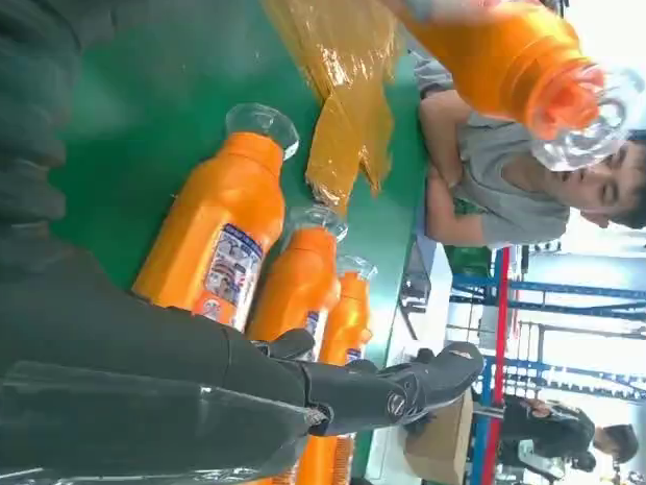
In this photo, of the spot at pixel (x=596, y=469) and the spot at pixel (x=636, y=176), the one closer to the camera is the spot at pixel (x=636, y=176).
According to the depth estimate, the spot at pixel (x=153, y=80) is 0.320 m from the camera.
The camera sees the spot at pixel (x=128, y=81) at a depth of 0.302 m.
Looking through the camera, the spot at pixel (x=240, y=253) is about 0.324 m away.
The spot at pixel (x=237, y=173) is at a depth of 0.332 m.
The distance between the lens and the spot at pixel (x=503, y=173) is 0.903 m.
